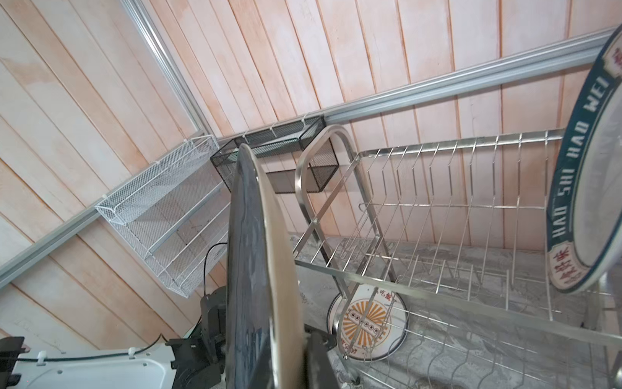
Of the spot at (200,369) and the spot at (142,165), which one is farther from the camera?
Between the spot at (142,165) and the spot at (200,369), the greater distance from the camera belongs to the spot at (142,165).
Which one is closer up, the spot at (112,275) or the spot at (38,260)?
Measured from the camera, the closer of the spot at (112,275) and the spot at (38,260) is the spot at (38,260).
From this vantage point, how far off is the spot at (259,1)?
The spot at (259,1) appears at a camera distance of 57.3 cm.
